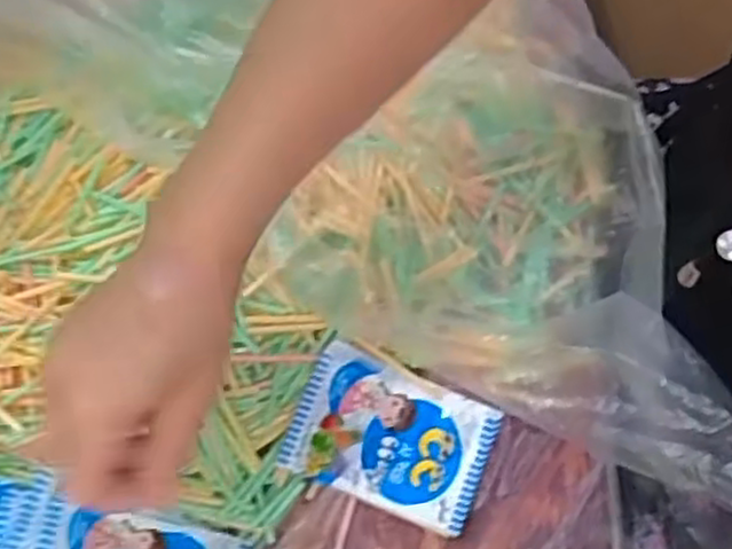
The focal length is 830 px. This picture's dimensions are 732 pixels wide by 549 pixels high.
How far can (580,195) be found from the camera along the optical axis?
1.603 feet

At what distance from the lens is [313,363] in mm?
470

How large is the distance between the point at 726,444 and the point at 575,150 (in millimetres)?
210

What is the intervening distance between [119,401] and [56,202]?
208 millimetres

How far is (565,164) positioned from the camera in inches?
19.30

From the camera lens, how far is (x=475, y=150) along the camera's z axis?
0.477 m

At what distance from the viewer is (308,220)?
0.461 m

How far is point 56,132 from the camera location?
0.536 m

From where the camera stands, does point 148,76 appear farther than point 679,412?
Yes

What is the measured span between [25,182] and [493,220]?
0.282m

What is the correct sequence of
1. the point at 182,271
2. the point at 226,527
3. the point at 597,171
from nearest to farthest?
1. the point at 182,271
2. the point at 226,527
3. the point at 597,171

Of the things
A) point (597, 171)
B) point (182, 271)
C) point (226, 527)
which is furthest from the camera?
point (597, 171)

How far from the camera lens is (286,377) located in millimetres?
470

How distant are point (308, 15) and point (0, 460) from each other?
11.95 inches

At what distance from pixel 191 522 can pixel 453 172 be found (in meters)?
0.242

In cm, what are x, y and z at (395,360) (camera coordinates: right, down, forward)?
(1.7, 4.8, 46.3)

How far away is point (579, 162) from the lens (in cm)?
49.1

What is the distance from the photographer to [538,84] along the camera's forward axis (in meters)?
0.456

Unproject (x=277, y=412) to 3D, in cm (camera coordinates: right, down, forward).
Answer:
(-4.9, 7.7, 46.2)

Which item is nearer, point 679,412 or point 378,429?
point 679,412

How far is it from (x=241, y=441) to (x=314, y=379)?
5.2cm

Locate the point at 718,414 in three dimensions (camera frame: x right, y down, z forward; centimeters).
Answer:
(15.1, 6.0, 35.1)

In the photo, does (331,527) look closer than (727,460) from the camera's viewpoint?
No
